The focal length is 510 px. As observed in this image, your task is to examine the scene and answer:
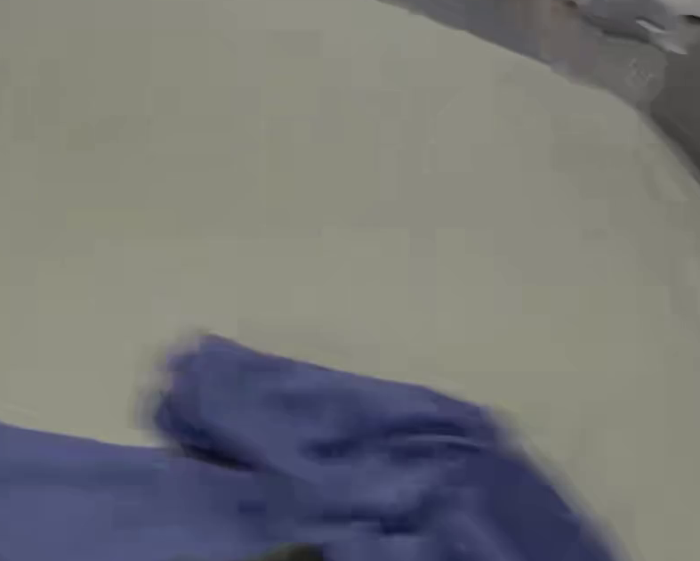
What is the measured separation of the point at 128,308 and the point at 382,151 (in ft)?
1.324

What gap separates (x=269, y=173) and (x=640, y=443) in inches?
19.80

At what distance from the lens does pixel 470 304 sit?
0.516 metres

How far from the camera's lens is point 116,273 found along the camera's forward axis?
444mm

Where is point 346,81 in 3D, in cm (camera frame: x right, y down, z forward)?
(-2.3, -32.6, 82.0)

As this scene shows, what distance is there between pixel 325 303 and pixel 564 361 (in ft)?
0.817

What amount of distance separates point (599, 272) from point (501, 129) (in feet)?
1.192

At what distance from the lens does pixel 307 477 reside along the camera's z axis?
322mm

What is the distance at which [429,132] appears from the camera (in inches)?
30.26

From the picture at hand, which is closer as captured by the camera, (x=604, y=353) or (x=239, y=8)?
(x=604, y=353)

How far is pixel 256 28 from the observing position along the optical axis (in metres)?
0.891

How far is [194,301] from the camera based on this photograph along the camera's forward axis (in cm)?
44.4

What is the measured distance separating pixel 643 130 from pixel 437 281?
103.2 centimetres

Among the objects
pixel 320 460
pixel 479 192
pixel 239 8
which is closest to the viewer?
pixel 320 460

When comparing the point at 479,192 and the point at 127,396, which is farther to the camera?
the point at 479,192

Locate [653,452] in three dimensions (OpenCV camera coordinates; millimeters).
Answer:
(291, 174, 416)

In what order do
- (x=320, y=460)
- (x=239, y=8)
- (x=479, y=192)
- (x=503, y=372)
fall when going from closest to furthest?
(x=320, y=460) → (x=503, y=372) → (x=479, y=192) → (x=239, y=8)

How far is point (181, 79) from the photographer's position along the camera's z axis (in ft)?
2.286

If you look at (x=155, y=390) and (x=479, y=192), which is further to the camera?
(x=479, y=192)

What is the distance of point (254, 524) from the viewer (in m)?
0.307

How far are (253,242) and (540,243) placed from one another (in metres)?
0.363

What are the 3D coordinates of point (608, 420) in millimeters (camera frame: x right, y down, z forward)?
(248, 140, 438)

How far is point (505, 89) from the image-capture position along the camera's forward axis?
1037mm
